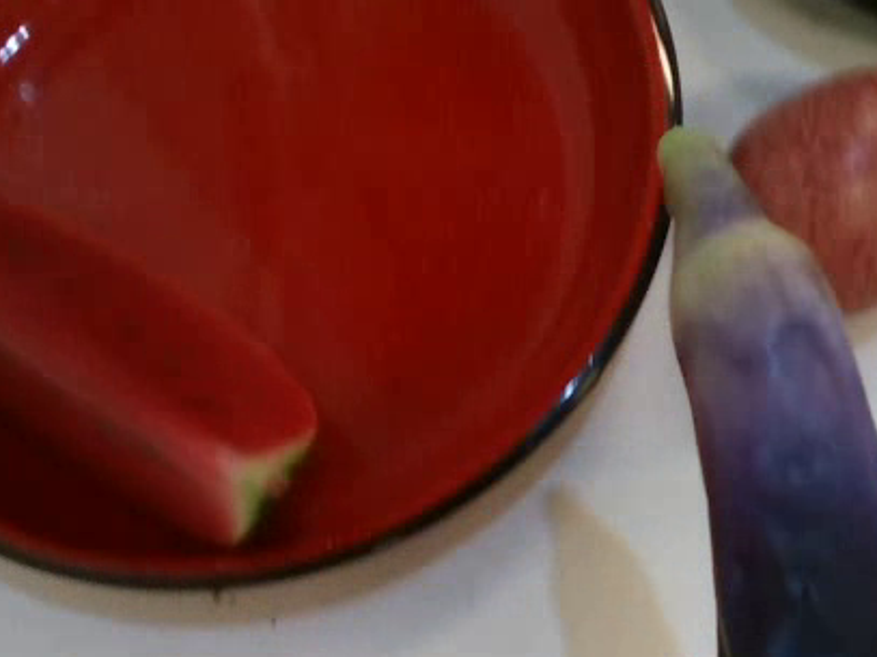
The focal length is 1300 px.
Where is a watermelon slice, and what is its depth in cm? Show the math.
Position in the image: (117, 369)
Endpoints: (27, 425), (133, 268)
Span in pixels = sqrt((133 - 27)^2 + (425 - 268)^2) = 189 px
Real span ≈ 4.7 cm
Depth = focal length * real span / span in pixels = 1300 * 4.7 / 189 = 32.3 cm
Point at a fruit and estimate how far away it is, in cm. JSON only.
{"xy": [860, 164], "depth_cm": 31.2}
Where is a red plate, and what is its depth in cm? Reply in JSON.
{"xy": [410, 186], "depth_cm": 37.6}
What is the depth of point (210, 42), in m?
0.392
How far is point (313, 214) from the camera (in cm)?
37.7
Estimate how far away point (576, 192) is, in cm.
37.0
